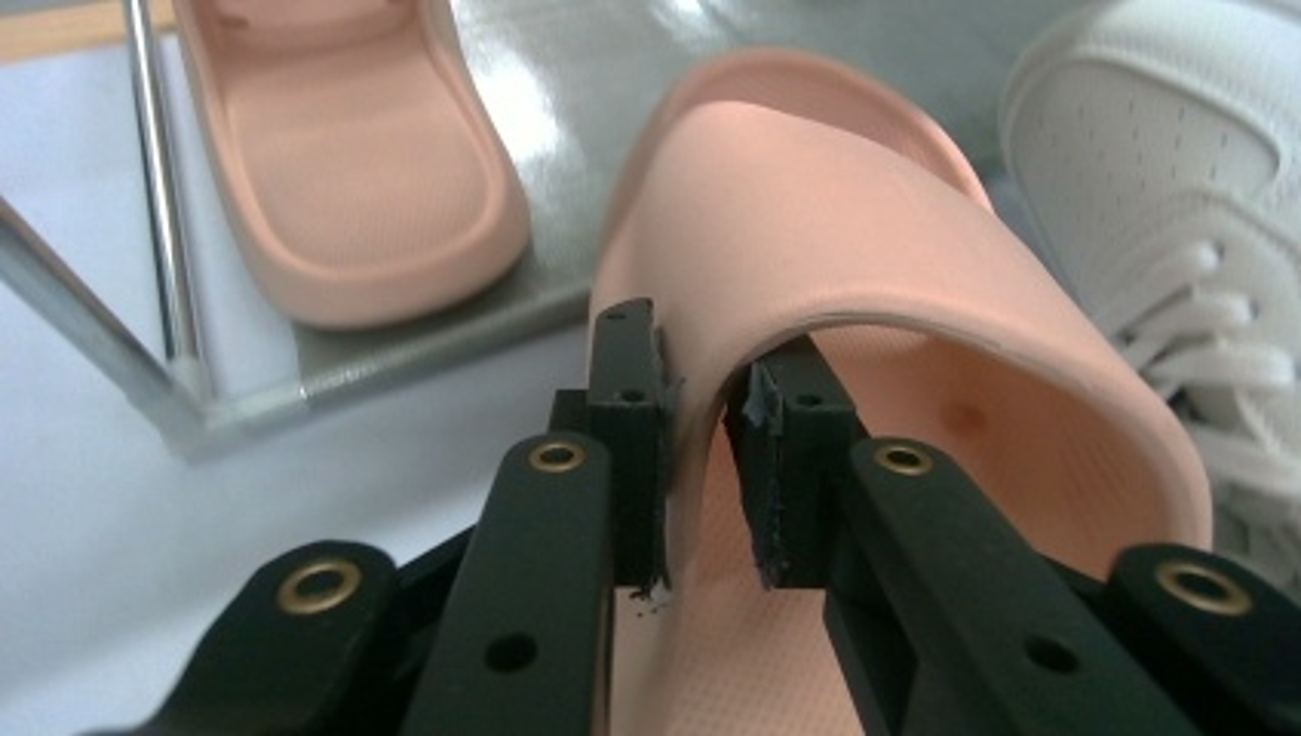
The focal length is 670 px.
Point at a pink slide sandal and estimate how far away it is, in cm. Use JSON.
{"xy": [366, 182], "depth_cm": 20.0}
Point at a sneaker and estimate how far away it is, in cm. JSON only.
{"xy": [1149, 121], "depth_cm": 16.8}
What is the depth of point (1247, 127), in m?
0.15
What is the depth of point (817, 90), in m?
0.18
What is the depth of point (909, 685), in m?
0.07
